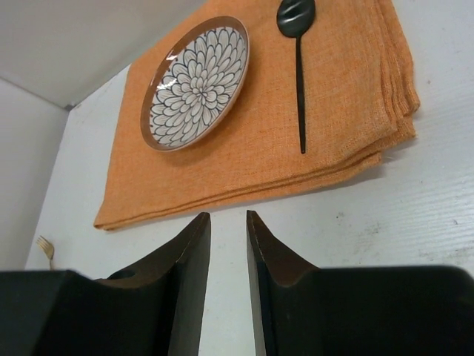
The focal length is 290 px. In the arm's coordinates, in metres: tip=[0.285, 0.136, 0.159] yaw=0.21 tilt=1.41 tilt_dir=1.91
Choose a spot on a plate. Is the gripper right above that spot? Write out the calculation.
Plate: at (195, 83)
Where the gripper would land: (333, 262)
Offset right in the picture ≈ -0.155 m
Offset up in the picture ≈ 0.279 m
Picture right, in the arm's axes = (cos(yaw), sin(yaw)) = (cos(0.21), sin(0.21)) = (0.978, 0.208)
Picture up, in the arm's axes = (-sin(yaw), cos(yaw)) = (-0.208, 0.978)
Move = offset right × picture right + offset up × picture up = -0.155 × (0.978, 0.208) + 0.279 × (-0.208, 0.978) = (-0.210, 0.241) m
Target = tip + move = (0.285, 0.136) + (-0.210, 0.241) = (0.075, 0.377) m
Length of the move = √((-0.210)² + 0.241²) = 0.320 m
Lined up (within 0.02 m)? 0.320 ≥ 0.02, so no
